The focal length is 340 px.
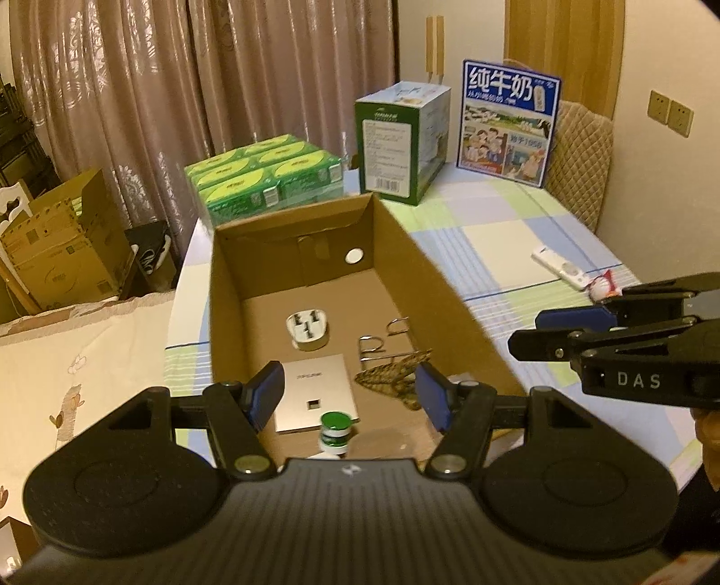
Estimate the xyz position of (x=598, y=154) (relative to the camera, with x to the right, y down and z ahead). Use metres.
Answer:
(0.757, -0.403, 0.765)

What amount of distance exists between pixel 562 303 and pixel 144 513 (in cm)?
53.2

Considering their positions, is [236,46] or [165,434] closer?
[165,434]

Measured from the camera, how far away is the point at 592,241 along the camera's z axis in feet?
1.786

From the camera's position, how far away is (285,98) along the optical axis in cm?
132.2

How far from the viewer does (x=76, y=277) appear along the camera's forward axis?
85.1 cm

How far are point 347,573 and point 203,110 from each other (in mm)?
1604

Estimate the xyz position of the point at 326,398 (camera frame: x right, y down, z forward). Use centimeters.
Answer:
(-2.6, 12.0, 34.3)

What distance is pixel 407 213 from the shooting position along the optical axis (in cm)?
62.4

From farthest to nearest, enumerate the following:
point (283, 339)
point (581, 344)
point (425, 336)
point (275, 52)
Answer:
point (275, 52) > point (283, 339) > point (425, 336) > point (581, 344)

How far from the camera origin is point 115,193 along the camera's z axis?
1361mm

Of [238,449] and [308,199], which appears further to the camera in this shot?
[308,199]

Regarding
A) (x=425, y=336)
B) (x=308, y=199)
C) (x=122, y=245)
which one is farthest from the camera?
(x=122, y=245)

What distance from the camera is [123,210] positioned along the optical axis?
143.8 centimetres

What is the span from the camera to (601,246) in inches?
20.90

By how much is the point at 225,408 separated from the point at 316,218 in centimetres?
35.5

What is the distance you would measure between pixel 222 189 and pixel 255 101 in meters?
1.013

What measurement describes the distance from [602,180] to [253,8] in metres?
1.498

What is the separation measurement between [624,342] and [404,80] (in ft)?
4.851

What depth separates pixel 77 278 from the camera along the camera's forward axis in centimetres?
85.3

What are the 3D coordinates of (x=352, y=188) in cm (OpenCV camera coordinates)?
(0.2, -20.8, 70.0)

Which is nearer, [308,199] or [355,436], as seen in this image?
[355,436]

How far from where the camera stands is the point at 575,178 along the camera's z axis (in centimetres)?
80.9
